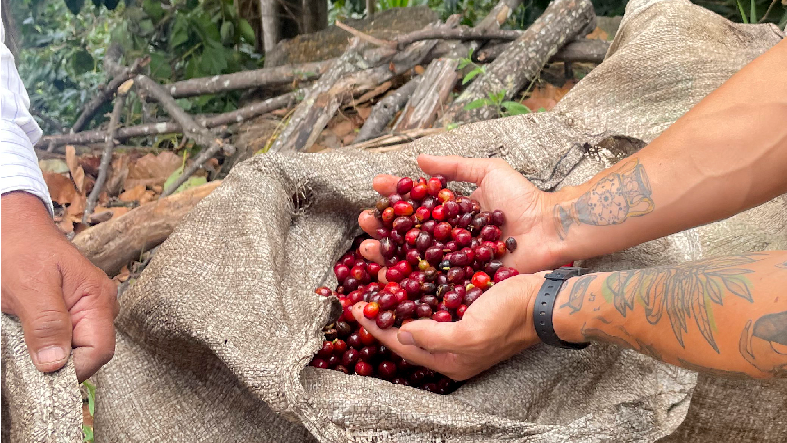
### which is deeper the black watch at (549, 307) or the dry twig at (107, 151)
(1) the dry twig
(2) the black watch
1

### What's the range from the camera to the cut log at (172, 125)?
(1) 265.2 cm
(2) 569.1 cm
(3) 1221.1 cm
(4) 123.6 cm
4

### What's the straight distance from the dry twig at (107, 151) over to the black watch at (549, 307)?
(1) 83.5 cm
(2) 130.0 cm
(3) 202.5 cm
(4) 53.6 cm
1

